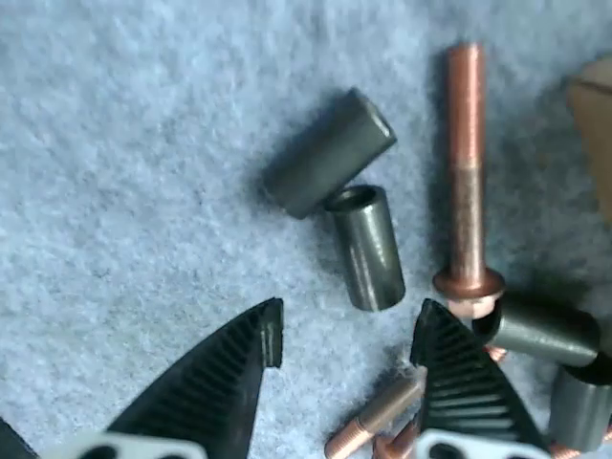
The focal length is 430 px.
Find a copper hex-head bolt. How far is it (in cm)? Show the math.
Location: (470, 286)
Edges: (448, 55), (472, 317)
Size in the image = sqrt((472 - 448)^2 + (317 - 55)^2) = 263 px
Actual size: about 7.2 cm
Distance from the camera = focal length * actual size / size in the image = 430 * 7.2 / 263 = 11.8 cm
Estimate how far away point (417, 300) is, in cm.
14.4
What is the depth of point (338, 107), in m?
0.106
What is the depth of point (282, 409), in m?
0.172
